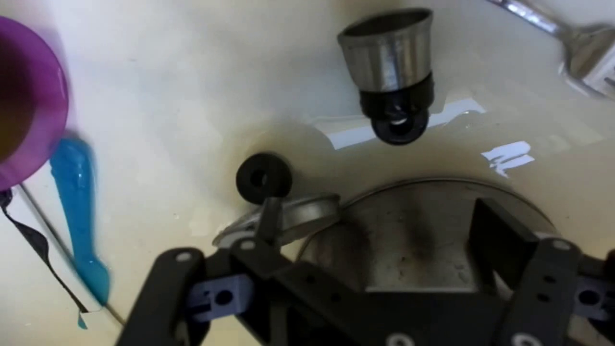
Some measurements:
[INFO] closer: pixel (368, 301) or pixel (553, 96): Pixel (368, 301).
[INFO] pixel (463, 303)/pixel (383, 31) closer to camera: Pixel (463, 303).
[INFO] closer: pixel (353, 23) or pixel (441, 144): Pixel (353, 23).
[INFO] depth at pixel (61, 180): 217 mm.
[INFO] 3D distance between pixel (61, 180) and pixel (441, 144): 230 mm.
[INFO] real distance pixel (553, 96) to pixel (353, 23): 116 mm.
